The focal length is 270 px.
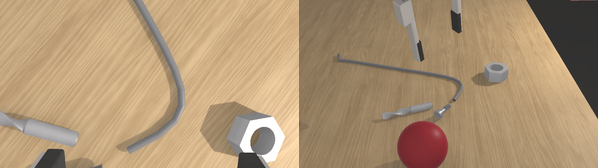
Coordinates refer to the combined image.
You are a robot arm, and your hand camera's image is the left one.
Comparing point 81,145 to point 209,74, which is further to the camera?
point 209,74

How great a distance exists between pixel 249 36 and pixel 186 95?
0.077 m

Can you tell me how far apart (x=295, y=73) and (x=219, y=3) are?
10.1 centimetres

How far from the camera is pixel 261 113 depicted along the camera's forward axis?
0.250m

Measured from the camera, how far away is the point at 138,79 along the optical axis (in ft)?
0.713

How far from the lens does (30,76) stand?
0.643ft

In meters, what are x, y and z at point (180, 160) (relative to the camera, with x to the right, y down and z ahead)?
(0.026, 0.065, 0.233)

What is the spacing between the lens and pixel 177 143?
231 mm

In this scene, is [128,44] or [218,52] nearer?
[128,44]

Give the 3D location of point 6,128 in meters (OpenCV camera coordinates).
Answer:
(-0.102, 0.031, 0.195)

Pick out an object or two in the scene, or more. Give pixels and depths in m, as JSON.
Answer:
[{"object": "nut", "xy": [265, 139], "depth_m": 0.243}]

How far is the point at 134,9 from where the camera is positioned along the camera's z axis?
0.212 metres

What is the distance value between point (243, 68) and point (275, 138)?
2.58 inches

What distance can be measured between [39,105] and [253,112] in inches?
7.12

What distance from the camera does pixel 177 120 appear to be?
0.223 meters

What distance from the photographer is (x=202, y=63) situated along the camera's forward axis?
0.231m

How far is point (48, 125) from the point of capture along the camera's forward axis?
0.194m

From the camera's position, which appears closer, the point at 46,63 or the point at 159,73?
the point at 46,63
